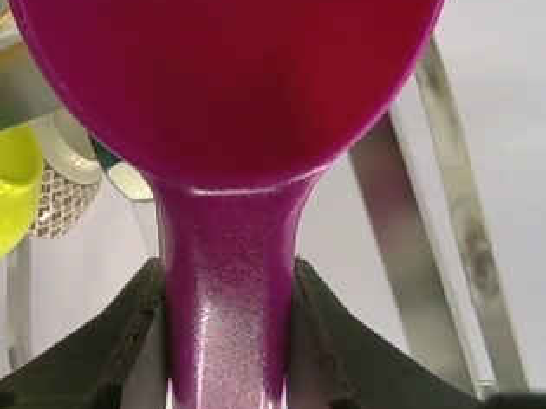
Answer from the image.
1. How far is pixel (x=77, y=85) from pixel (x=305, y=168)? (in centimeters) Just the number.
3.3
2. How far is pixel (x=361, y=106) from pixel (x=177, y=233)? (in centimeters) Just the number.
3.4
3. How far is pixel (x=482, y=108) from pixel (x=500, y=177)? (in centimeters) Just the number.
5.4
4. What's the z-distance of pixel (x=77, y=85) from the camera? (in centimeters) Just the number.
8.8
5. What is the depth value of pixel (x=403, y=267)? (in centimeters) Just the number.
24.3
